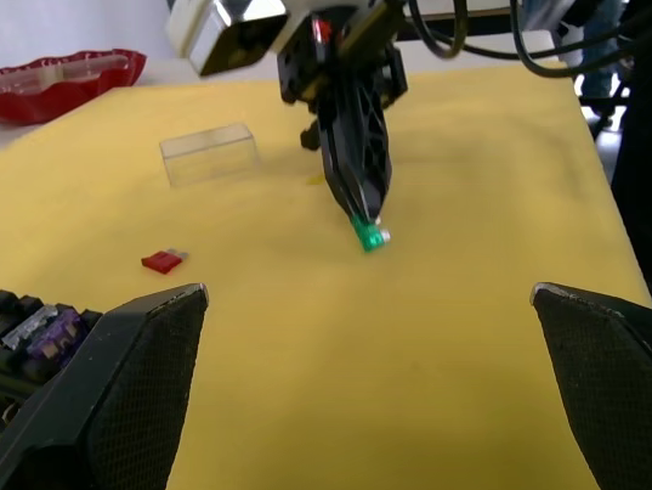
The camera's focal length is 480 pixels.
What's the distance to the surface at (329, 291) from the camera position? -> Somewhere near 21 cm.
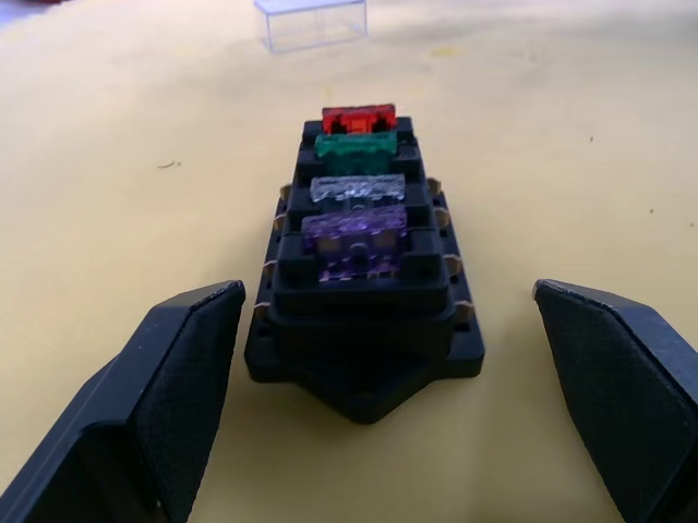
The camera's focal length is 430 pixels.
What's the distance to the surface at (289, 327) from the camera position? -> Somewhere near 8 cm.
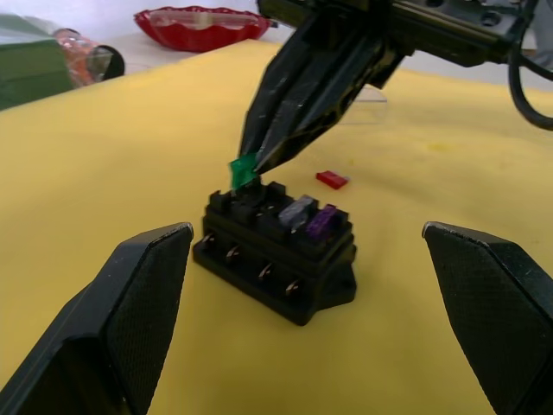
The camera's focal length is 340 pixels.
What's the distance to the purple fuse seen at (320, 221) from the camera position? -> Somewhere near 14 cm.
